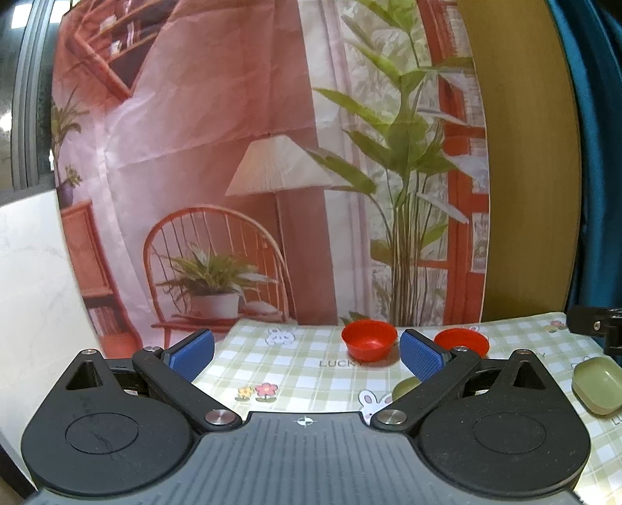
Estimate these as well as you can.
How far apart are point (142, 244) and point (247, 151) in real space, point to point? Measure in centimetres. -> 36.5
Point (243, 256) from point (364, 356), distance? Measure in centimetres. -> 35.2
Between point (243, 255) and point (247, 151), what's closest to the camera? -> point (247, 151)
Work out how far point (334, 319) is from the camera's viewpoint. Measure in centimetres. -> 73.0
